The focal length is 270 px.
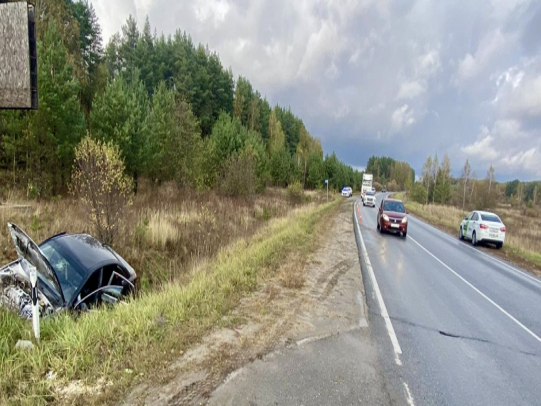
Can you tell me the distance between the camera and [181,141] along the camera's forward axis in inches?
849

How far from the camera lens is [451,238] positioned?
17.5 metres

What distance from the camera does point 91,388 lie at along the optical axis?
2.75 m

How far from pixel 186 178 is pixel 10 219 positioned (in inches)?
490

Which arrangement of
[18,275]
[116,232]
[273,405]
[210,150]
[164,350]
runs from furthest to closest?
[210,150] → [116,232] → [18,275] → [164,350] → [273,405]

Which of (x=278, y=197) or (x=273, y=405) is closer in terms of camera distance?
(x=273, y=405)

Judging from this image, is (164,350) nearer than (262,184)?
Yes

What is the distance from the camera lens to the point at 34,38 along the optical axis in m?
3.32

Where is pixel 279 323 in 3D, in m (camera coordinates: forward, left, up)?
(4.58, -0.15, -2.02)

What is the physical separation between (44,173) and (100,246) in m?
12.3

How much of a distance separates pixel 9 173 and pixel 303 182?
5759 centimetres

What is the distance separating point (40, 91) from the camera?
539 inches

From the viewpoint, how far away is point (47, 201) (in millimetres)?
13203

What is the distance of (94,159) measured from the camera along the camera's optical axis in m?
8.32

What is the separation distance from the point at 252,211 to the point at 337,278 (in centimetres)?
1268

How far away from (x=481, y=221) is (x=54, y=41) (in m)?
25.9

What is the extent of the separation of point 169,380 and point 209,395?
1.63ft

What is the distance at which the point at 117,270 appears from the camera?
19.6 ft

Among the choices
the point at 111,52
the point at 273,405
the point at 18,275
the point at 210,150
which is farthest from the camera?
the point at 111,52

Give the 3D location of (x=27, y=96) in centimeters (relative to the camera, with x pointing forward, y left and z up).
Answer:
(334, 298, 130)

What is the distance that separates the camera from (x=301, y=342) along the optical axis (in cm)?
410

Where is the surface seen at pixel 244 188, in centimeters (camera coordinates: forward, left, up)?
(2188, 208, 118)

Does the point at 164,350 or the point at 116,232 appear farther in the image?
the point at 116,232
